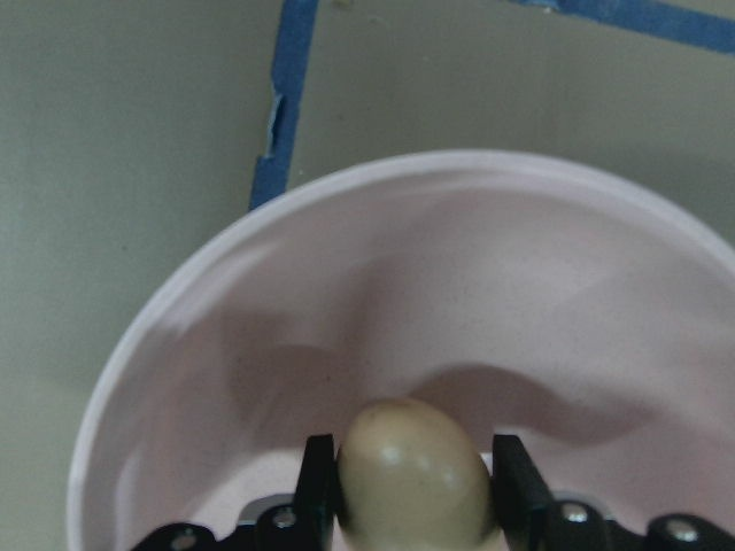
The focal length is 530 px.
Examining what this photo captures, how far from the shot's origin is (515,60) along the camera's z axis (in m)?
0.157

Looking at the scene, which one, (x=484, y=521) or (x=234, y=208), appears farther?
(x=234, y=208)

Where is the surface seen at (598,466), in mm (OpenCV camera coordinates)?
(71, 59, 166)

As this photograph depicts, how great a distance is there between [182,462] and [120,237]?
0.071m

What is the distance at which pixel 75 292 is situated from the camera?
0.163 m

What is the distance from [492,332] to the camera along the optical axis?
15.9cm

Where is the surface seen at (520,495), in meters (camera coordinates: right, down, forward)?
(0.035, 0.051, 0.124)

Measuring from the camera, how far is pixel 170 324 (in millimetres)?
157

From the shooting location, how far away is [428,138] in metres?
0.159

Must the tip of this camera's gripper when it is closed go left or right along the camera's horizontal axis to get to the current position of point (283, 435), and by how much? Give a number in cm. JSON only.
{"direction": "left", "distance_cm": 3.9}

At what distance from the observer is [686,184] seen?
0.164 m

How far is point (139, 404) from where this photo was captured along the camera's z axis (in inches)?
6.33

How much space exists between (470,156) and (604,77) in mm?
48

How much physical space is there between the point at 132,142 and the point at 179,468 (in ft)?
0.327

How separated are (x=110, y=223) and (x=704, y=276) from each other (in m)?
0.179

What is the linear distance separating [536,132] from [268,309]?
96mm

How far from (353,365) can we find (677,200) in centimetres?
11.2

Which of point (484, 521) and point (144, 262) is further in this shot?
point (144, 262)

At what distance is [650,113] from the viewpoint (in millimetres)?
161

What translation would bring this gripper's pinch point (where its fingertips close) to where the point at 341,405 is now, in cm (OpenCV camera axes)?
(-2.1, -1.9, 0.1)

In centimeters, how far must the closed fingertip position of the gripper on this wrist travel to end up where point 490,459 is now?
2.4

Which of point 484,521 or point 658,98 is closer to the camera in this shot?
point 484,521

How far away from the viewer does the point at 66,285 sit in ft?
0.534

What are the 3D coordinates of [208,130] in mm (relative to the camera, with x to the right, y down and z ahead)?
(-48, -44, 157)
